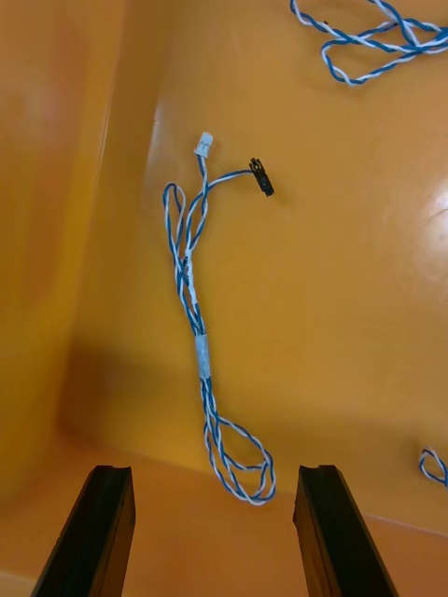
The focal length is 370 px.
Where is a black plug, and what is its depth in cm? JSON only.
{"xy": [257, 169], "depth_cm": 13.9}
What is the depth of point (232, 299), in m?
0.161
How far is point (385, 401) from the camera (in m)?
0.165
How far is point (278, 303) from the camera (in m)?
0.159
